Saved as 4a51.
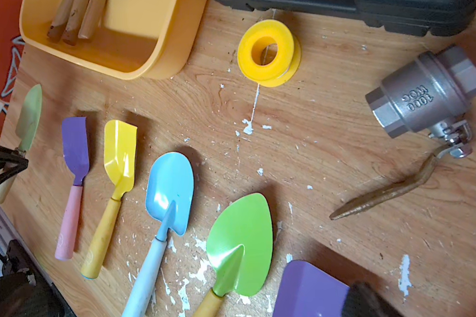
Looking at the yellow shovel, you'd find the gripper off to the right in this shot.
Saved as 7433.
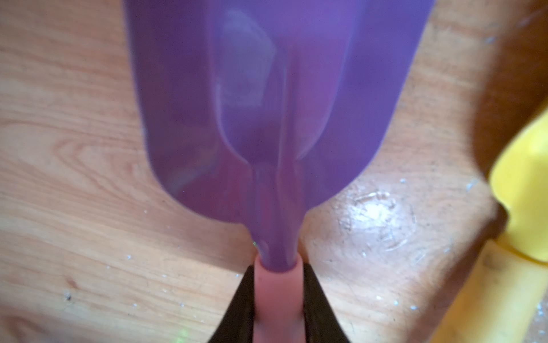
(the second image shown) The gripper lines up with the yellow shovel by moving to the right.
